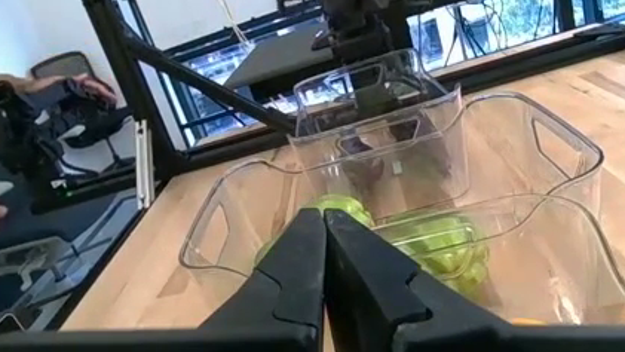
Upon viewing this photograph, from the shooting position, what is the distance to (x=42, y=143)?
826 millimetres

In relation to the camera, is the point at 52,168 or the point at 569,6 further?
the point at 569,6

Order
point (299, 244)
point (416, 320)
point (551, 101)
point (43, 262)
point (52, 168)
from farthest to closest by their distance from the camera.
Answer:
point (43, 262) → point (52, 168) → point (551, 101) → point (299, 244) → point (416, 320)

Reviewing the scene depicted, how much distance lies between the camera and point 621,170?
1.439ft

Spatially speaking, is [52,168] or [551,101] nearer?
[551,101]

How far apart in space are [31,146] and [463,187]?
0.719 m

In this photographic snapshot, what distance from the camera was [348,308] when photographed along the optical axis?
0.082 metres

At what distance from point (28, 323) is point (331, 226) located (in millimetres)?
454

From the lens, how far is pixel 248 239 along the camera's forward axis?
1.386ft

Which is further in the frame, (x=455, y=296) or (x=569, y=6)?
(x=569, y=6)

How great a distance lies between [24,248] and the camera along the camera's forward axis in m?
1.676

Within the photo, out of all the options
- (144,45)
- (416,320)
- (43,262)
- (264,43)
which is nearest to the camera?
(416,320)

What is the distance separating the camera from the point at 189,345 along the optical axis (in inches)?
1.42

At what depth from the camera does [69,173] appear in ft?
2.838

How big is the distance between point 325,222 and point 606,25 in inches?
33.41

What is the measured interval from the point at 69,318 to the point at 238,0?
2876mm

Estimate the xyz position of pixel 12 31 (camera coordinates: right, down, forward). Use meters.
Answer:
(-1.864, -0.892, 2.830)

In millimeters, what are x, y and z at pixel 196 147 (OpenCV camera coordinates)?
(-205, -50, 842)

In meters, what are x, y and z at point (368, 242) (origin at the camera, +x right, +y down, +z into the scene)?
(0.010, 0.012, 0.088)

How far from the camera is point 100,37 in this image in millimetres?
714

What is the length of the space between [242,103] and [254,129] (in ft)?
0.278

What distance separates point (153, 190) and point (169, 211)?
88mm

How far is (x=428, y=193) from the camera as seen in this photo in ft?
1.618
